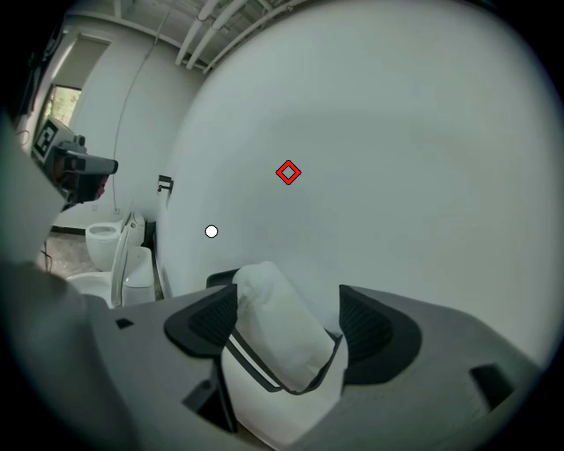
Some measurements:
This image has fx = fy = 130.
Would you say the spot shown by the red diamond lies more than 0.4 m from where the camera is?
no
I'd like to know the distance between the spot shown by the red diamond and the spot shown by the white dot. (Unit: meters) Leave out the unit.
0.249
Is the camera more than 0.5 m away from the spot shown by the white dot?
no
